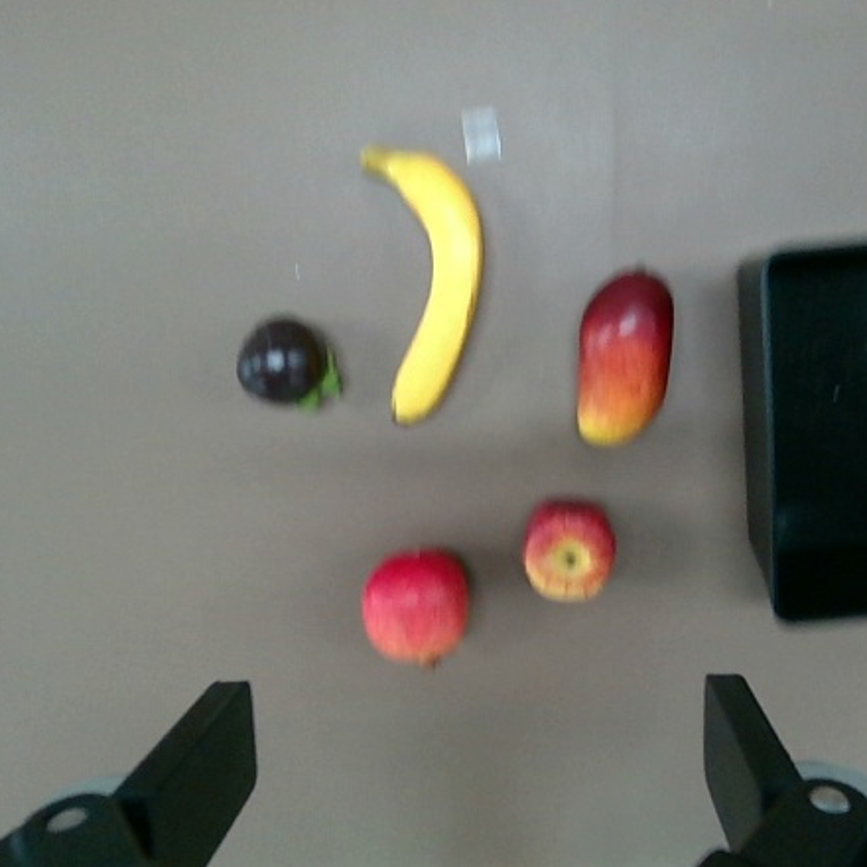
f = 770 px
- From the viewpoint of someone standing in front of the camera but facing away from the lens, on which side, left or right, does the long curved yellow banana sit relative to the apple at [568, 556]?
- Left
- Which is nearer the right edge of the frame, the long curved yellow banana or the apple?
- The apple
